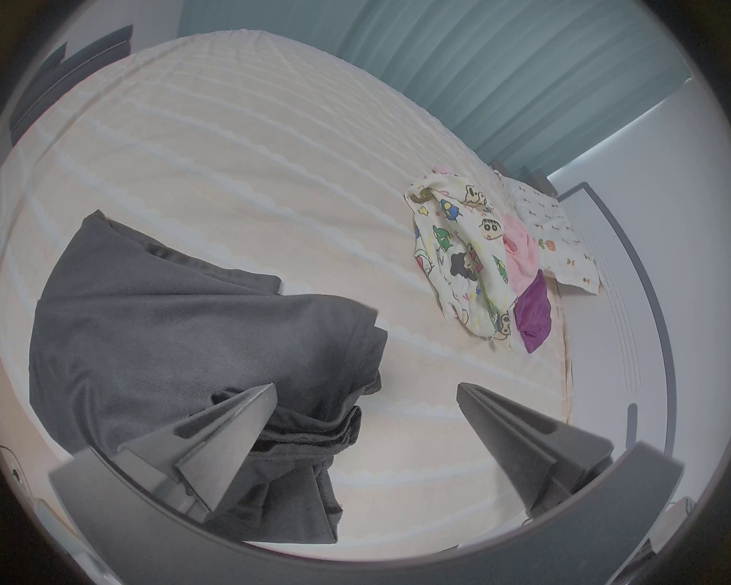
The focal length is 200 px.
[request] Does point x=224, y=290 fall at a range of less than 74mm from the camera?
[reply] No
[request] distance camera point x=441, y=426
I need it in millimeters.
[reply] The range from the camera to point x=441, y=426 is 203mm.
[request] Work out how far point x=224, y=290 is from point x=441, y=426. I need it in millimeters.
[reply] Going straight from point x=224, y=290 to point x=441, y=426 covers 267mm.
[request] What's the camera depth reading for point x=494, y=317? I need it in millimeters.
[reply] Along the camera's viewing axis, point x=494, y=317 is 241mm out.
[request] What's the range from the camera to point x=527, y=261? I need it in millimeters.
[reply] Point x=527, y=261 is at a depth of 350mm.
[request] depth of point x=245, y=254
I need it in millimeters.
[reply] The distance from the camera to point x=245, y=254 is 163mm.
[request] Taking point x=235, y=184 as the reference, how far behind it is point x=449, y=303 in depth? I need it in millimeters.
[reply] How much farther point x=449, y=303 is than point x=235, y=184 from the camera: 81mm.
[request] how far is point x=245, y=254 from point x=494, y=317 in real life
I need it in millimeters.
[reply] Straight-line distance, point x=494, y=317 to point x=245, y=254: 307mm.
